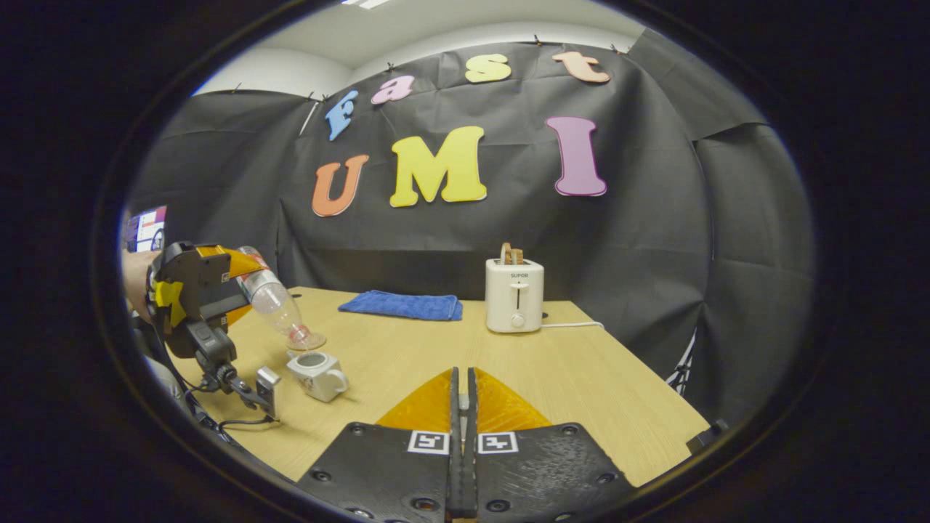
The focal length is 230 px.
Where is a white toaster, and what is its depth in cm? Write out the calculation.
Position in the image: (511, 280)
Edges: (485, 295), (542, 295)
Apparent span = 542 - 485 = 57 px
True span ≈ 12.2 cm
Distance from the camera = focal length * true span / apparent span = 230 * 12.2 / 57 = 49.2 cm
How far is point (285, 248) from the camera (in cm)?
90.8
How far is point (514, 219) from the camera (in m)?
0.656
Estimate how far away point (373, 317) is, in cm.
57.8
